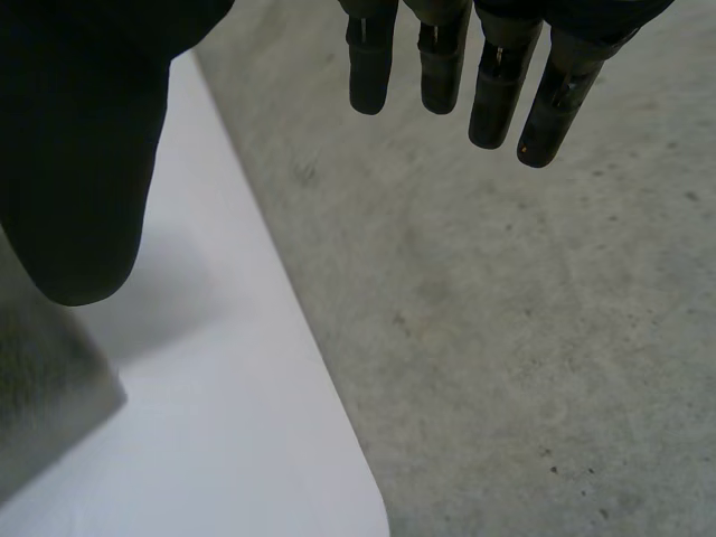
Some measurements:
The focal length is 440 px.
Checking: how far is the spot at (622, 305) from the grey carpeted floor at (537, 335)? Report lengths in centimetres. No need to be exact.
~10 cm

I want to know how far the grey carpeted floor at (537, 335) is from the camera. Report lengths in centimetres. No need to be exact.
~50 cm

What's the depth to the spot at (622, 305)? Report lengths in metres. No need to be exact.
~0.48 m

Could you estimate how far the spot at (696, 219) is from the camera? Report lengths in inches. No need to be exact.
~18 in

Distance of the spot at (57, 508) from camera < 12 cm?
no

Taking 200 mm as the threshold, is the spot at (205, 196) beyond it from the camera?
yes

